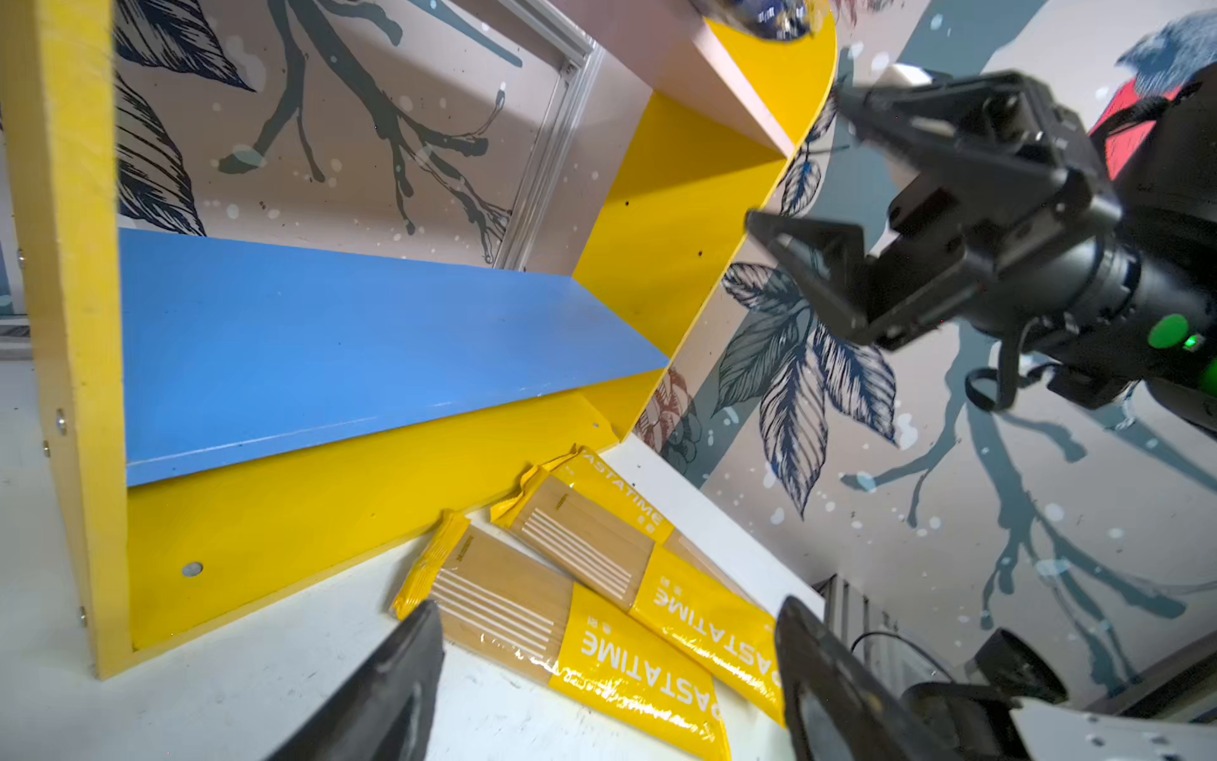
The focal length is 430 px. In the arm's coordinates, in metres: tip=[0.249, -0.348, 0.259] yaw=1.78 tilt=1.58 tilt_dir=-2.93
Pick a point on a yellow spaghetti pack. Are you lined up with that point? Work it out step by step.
Yellow spaghetti pack: pixel (517, 614)
Spot straight below the gripper: below the image
Offset right in the image ~ 0.034 m
Offset up in the image ~ 0.158 m
Image right, in the arm's axes = (cos(yaw), sin(yaw)) = (cos(1.78), sin(1.78)) = (-0.208, 0.978)
Image up, in the arm's axes = (-sin(yaw), cos(yaw)) = (-0.978, -0.208)
Move = offset right * image right + offset up * image up = 0.034 * (-0.208, 0.978) + 0.158 * (-0.978, -0.208) = (-0.162, 0.000) m
New position = tip + move = (0.249, -0.348) + (-0.162, 0.000) = (0.087, -0.348) m
Length of the move = sqrt((-0.162)**2 + 0.000**2) = 0.162 m
Lined up (within 0.02 m)? 0.162 >= 0.02, so no
